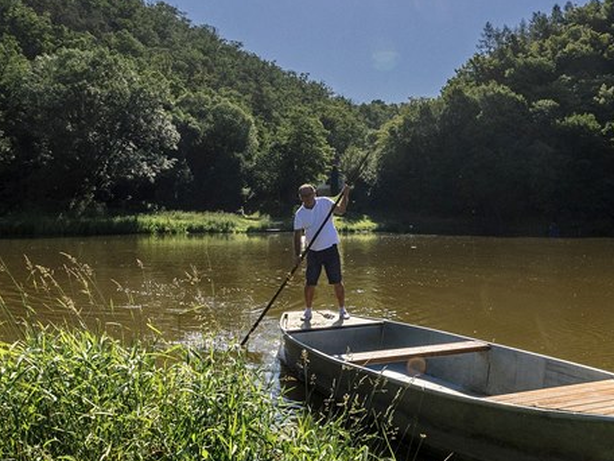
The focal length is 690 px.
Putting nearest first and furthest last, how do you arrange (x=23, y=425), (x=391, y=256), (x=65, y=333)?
1. (x=23, y=425)
2. (x=65, y=333)
3. (x=391, y=256)

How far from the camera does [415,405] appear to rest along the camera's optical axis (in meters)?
5.15

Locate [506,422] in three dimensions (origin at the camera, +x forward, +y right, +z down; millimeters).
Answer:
(4424, 1339, 1283)

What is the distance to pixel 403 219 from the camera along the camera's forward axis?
48.8 metres

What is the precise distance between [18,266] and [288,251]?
10.1 m

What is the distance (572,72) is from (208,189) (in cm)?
2957

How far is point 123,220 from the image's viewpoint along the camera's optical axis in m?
38.9

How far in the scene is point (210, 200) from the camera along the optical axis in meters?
53.6

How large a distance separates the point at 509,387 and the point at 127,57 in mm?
59406

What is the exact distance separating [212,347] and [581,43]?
2215 inches

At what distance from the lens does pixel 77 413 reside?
3315mm

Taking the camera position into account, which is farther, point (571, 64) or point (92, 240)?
point (571, 64)

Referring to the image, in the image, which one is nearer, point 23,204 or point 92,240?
point 92,240

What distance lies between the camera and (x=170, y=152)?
50903 mm

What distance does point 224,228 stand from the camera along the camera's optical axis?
40.4 meters

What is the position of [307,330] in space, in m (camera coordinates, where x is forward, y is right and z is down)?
(7.54, 0.03, 1.10)

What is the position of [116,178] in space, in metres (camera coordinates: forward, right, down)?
(45.96, -11.97, -3.28)

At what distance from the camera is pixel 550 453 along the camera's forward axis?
167 inches

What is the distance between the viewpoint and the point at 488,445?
15.2ft

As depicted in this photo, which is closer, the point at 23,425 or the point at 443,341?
the point at 23,425

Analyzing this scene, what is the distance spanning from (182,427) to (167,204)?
161ft

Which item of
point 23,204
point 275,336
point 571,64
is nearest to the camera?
point 275,336

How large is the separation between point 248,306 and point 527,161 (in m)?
35.9
